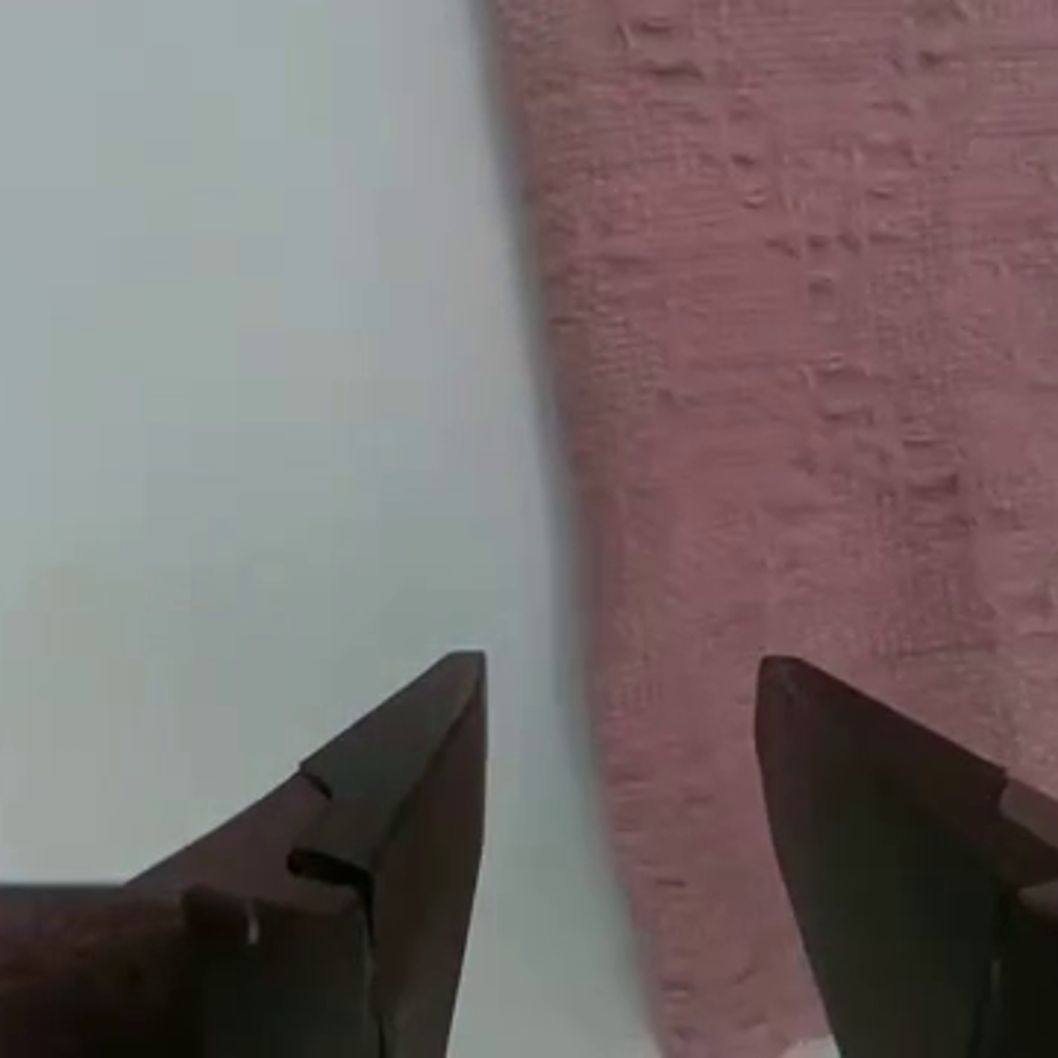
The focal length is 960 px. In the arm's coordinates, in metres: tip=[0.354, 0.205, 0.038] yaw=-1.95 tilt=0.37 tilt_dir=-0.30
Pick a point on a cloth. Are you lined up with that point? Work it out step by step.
Cloth: at (1000, 260)
Spot straight below the gripper: (593, 645)
Offset right in the image ~ 0.069 m
Offset up in the image ~ 0.066 m
Image right, in the arm's axes = (cos(yaw), sin(yaw)) = (cos(-1.95), sin(-1.95)) = (-0.370, -0.929)
Image up, in the arm's axes = (-sin(yaw), cos(yaw)) = (0.929, -0.370)
Move = offset right * image right + offset up * image up = 0.069 * (-0.370, -0.929) + 0.066 * (0.929, -0.370) = (0.036, -0.089) m
Goal = tip + move = (0.354, 0.205) + (0.036, -0.089) = (0.390, 0.116) m
Length of the move = sqrt(0.036**2 + (-0.089)**2) = 0.096 m
Lined up (within 0.02 m)? 0.096 >= 0.02, so no
